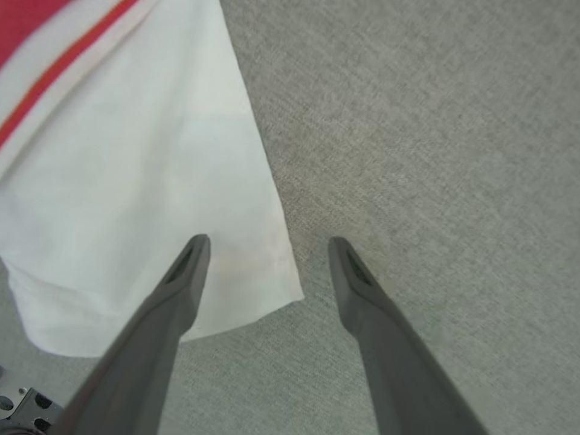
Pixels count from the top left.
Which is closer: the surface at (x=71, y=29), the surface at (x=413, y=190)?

The surface at (x=71, y=29)

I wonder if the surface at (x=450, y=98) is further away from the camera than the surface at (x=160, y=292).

Yes

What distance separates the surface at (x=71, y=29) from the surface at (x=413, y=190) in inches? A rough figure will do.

Approximately 5 in

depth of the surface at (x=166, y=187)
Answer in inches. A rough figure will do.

Approximately 4 in

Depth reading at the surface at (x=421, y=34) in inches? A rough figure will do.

Approximately 4 in

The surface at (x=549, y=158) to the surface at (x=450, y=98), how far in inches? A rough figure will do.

Approximately 2 in

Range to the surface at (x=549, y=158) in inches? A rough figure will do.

Approximately 5 in

